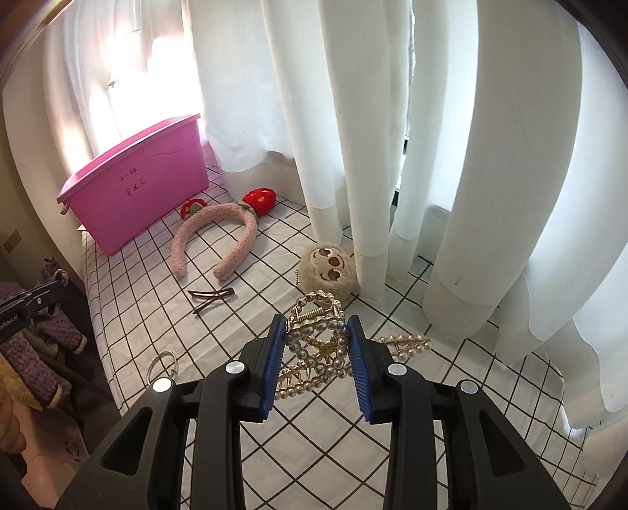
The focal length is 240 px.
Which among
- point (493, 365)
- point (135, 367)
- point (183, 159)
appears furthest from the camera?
point (183, 159)

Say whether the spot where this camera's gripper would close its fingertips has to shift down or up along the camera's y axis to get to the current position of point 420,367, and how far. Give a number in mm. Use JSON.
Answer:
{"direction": "down", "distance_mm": 68}

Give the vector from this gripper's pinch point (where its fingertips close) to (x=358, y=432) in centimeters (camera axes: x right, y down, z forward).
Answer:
(3.8, 11.6, 5.5)

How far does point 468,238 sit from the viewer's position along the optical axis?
6.57 inches

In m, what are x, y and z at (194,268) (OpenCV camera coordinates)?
(-0.186, 0.000, 0.339)

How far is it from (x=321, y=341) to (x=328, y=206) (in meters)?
0.21

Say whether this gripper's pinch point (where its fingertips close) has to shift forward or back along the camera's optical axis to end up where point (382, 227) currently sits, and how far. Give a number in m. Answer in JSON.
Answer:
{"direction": "forward", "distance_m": 0.083}

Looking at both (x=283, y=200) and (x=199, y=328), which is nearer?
(x=199, y=328)

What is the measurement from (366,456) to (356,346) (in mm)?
159

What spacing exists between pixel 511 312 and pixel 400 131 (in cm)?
22.6

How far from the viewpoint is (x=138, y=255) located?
37.3 cm

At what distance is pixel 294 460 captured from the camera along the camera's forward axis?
0.553 ft

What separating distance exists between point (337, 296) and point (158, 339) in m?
0.24

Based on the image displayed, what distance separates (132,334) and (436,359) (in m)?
0.39

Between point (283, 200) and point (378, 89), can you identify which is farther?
point (283, 200)

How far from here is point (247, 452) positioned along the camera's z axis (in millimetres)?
174

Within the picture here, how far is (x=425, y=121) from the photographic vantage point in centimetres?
15.6

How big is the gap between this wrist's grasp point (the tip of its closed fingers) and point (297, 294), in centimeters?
16.7

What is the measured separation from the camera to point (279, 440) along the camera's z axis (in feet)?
0.60

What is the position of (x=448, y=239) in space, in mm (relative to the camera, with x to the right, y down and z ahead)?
(118, -25, 193)

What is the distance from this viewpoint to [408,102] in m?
0.16

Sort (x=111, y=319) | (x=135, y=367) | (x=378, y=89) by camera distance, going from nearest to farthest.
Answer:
(x=378, y=89) → (x=135, y=367) → (x=111, y=319)

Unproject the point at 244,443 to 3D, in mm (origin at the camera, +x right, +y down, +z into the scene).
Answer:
(-68, 169, 180)

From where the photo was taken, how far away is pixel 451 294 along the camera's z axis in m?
0.21

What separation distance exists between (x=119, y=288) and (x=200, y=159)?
0.32 meters

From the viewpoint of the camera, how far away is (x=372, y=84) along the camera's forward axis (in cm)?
13.1

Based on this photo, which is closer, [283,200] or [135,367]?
[135,367]
